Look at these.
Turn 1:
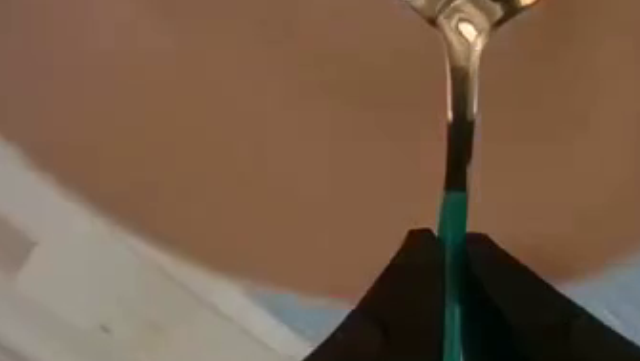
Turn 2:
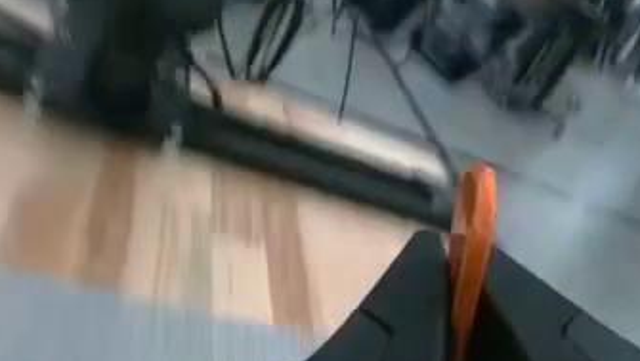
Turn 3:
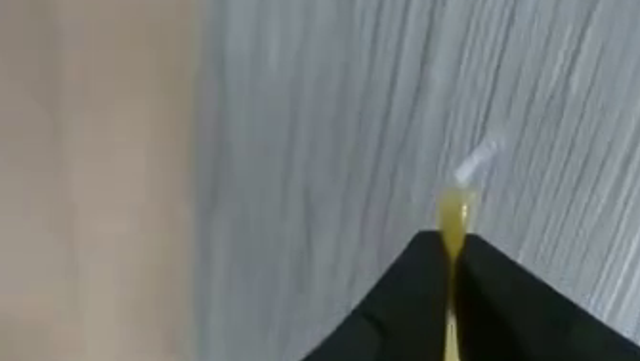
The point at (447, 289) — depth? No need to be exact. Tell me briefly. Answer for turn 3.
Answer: 83 mm.
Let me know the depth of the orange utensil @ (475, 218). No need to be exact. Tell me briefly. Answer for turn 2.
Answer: Close to 85 mm.
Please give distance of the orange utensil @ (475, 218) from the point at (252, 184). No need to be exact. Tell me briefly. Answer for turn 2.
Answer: 489 mm or so.
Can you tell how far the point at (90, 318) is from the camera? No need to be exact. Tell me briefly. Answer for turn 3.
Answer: 159 mm.
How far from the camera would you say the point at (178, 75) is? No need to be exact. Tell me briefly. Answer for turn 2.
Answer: Approximately 529 mm.
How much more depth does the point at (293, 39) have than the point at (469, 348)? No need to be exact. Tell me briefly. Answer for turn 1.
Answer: About 101 mm further away.
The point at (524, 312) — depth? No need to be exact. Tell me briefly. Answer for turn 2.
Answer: Somewhere near 73 mm.
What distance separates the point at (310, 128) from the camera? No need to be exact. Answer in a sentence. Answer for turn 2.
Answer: It's 693 mm away.
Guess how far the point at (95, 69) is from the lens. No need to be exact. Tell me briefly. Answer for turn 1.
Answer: Roughly 223 mm.
